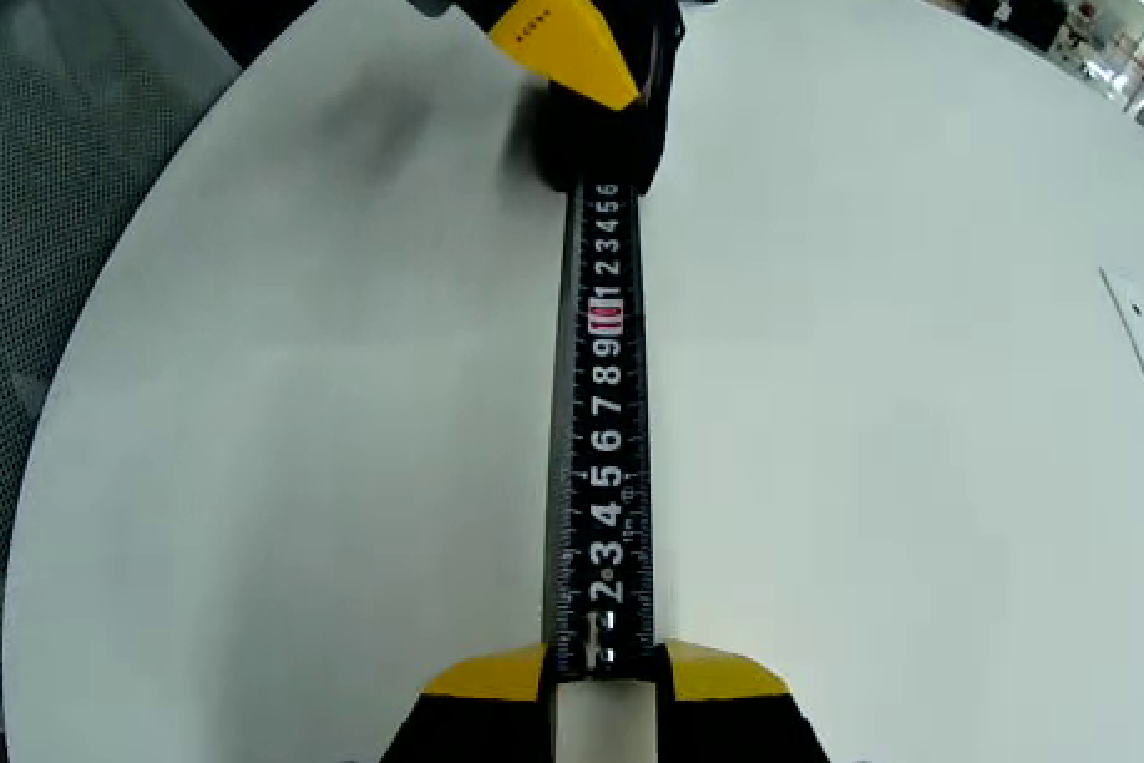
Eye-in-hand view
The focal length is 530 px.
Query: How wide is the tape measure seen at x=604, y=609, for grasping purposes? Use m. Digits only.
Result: 0.024
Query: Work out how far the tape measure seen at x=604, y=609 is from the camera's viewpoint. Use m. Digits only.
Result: 0.116
